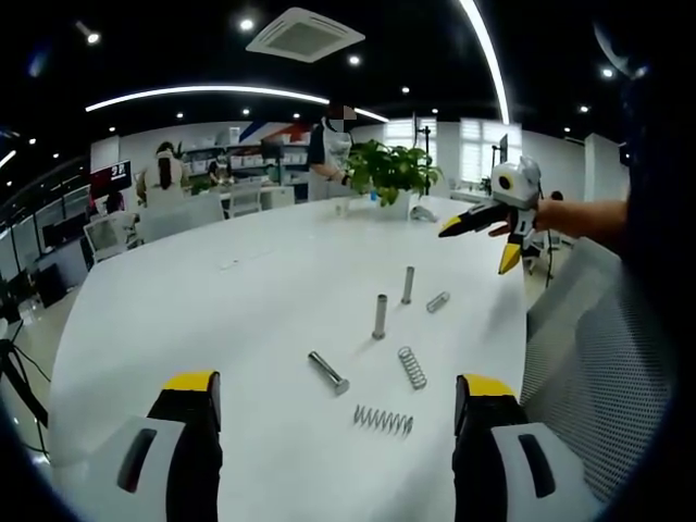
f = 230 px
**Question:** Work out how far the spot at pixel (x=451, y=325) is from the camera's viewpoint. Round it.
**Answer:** about 0.29 metres

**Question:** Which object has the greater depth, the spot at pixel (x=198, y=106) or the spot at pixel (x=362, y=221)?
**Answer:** the spot at pixel (x=198, y=106)

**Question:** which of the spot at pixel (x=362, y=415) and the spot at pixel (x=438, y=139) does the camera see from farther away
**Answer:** the spot at pixel (x=438, y=139)

